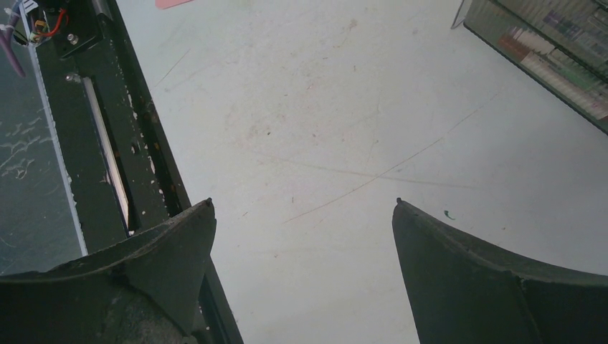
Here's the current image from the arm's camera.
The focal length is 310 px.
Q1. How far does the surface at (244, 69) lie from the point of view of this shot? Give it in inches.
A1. 15.0

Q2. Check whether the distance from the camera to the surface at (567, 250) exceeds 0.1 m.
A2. yes

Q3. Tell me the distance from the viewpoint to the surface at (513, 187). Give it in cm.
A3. 29.9

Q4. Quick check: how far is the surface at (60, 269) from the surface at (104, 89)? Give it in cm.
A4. 43.1

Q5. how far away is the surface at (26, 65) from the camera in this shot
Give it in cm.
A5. 45.4

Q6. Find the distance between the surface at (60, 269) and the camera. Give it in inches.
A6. 2.9

